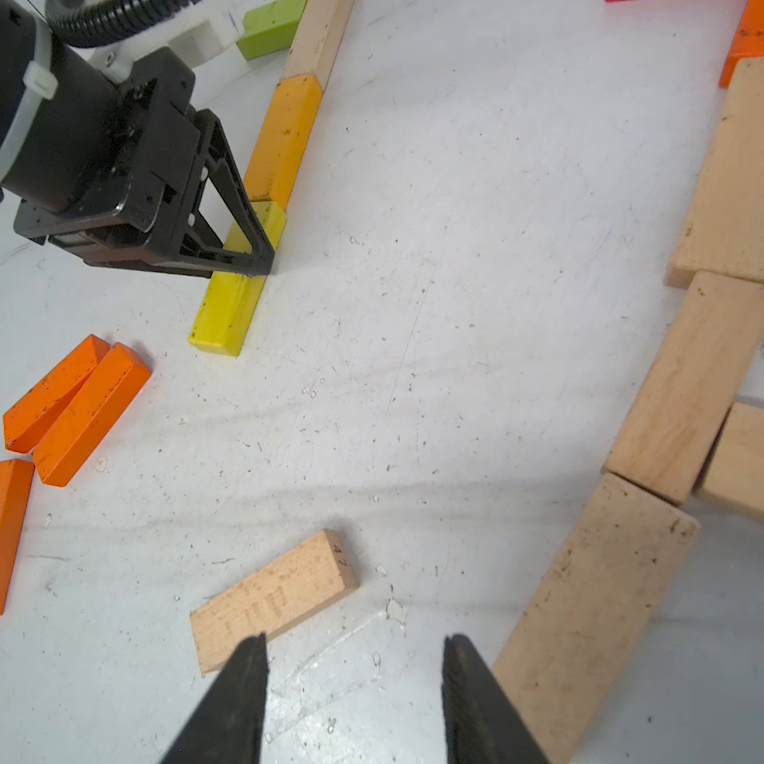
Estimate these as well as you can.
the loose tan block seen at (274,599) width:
27 millimetres
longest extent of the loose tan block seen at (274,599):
77 millimetres
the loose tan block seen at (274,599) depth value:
188 millimetres
